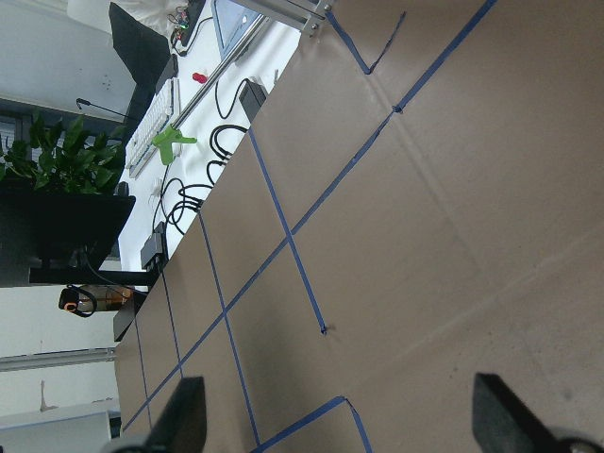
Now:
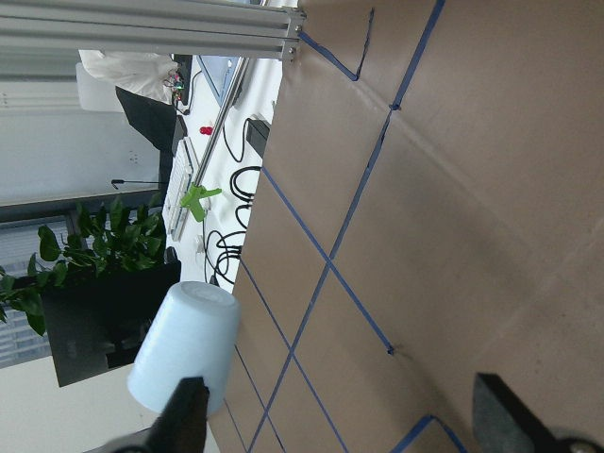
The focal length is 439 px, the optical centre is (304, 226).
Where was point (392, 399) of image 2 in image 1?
[311, 376]
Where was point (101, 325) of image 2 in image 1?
[35, 237]
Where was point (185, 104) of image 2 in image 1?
[184, 45]
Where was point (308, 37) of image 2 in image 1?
[334, 19]
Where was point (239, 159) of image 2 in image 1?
[224, 116]
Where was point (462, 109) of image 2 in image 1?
[458, 130]
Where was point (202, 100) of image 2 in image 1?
[203, 46]
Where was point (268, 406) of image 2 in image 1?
[184, 359]
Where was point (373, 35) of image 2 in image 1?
[397, 37]
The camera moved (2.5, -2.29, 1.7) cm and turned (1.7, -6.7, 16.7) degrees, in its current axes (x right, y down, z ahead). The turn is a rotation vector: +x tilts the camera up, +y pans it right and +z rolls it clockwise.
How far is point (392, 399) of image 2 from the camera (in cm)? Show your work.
Same point in image 1: (311, 376)
Lens distortion: small
With the camera's turn undone = (311, 376) rotated by (-1.7, 6.7, -16.7) degrees = (408, 377)
Shift in y = 377 − 399 = -22 px
Pixels from centre = 377 − 226 = 151 px
Depth = (focal length × move down − pixels from centre × move ahead) / shift = (439 × (-2.29) − 151 × 1.7) / (-22) = (-1005.31 − 256.7) / (-22) = -1262.01 / (-22) = 57.4 cm
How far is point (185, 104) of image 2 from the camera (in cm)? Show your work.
Same point in image 1: (184, 45)
Lens distortion: small
With the camera's turn undone = (184, 45) rotated by (-1.7, 6.7, -16.7) degrees = (195, 98)
Shift in x = 195 − 185 = 10 px
Pixels from centre = 195 − 304 = -109 px
Depth = (focal length × move right − pixels from centre × move ahead) / shift = (439 × 2.5 − (-109) × 1.7) / 10 = (1097.5 − (-185.3)) / 10 = 1282.8 / 10 = 128.3 cm
